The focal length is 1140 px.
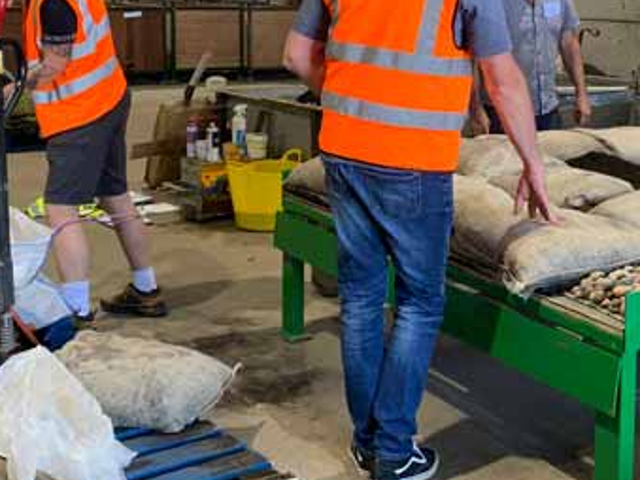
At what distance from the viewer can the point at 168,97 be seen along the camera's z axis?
41.3 feet

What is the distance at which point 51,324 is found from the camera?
13.6ft

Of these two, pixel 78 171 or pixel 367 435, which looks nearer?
pixel 367 435

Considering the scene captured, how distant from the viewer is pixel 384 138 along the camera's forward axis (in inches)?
123

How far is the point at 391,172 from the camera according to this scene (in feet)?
10.3

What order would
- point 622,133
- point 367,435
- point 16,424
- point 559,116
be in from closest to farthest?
point 16,424 < point 367,435 < point 622,133 < point 559,116

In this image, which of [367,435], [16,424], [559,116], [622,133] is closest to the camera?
[16,424]

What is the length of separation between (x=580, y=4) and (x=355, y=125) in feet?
30.4

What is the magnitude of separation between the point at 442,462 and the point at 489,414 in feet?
1.40

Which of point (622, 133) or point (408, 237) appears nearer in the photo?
point (408, 237)

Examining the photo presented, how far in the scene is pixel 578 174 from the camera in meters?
3.99

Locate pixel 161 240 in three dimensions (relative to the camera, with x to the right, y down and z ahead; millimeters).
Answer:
(-891, -2, 6621)

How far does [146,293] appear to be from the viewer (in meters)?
5.30

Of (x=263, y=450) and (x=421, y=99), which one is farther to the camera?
(x=263, y=450)

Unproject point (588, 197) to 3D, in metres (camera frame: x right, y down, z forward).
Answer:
(0.92, -0.14, 3.84)

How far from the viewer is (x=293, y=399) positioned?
169 inches

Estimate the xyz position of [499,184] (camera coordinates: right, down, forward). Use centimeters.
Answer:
(63, -20, 399)

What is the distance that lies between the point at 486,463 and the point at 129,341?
120 centimetres

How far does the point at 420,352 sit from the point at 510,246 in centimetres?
41

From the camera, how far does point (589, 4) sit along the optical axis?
38.1 ft

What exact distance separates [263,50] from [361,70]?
36.1 feet

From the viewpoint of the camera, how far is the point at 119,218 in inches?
198

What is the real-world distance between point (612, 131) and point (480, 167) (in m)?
0.87
